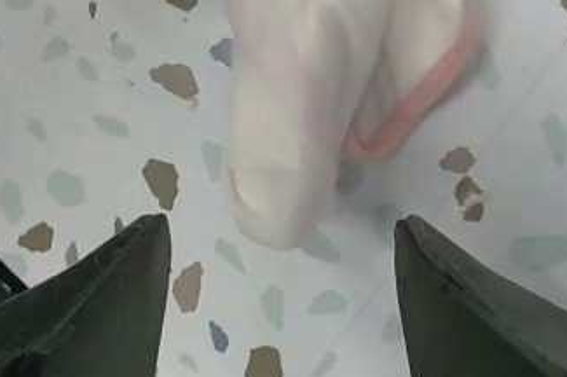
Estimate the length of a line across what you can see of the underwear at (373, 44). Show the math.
Actual span ~ 7.0 cm
Endpoints: (234, 40), (475, 48)
Span in the image = sqrt((475 - 234)**2 + (48 - 40)**2) = 241 px
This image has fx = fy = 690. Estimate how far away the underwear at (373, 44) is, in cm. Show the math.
Distance = focal length * actual span / span in the image = 690 * 7.0 / 241 = 20.0 cm
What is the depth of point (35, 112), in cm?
27.8
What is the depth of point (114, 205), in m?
0.268
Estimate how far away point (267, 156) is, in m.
0.190
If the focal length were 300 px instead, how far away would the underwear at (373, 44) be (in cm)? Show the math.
Distance = focal length * actual span / span in the image = 300 * 7.0 / 241 = 8.7 cm
